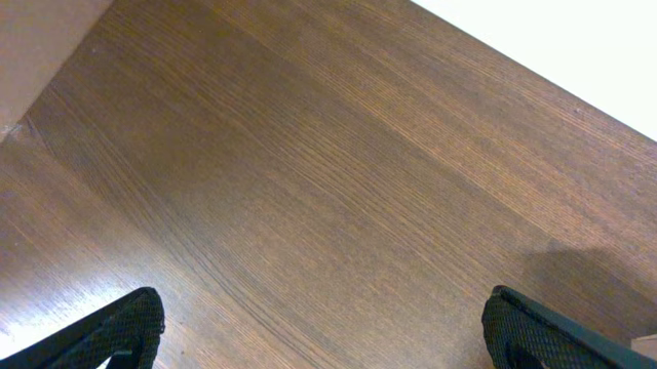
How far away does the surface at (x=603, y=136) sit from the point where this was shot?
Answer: approx. 14.3 in
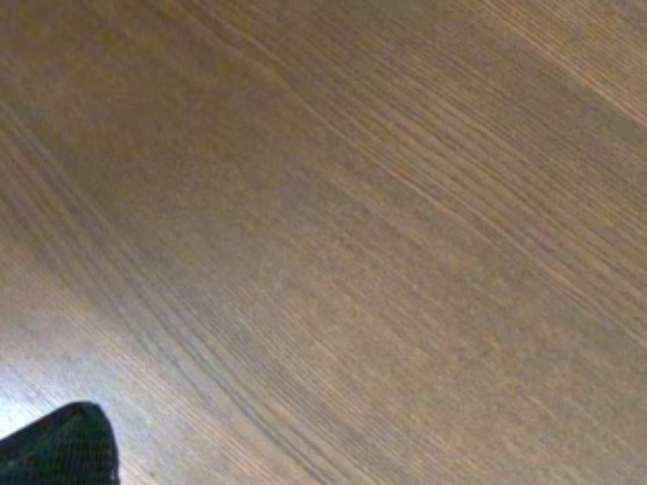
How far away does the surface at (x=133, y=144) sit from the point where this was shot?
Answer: approx. 17.3 in
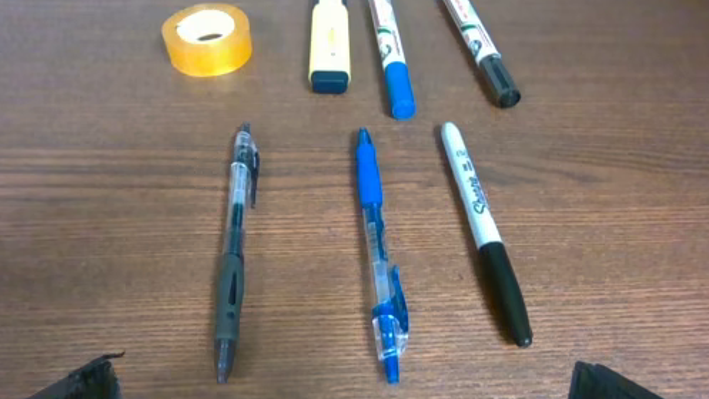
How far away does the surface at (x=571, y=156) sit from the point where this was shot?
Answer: approx. 11.0 in
